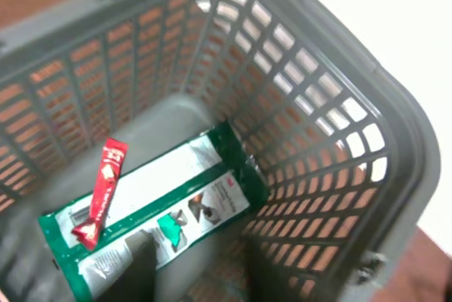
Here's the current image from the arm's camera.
Q1. Is the red wrapper at column 88, row 230 within a radius of 49 cm around the gripper fingertips?
A1. Yes

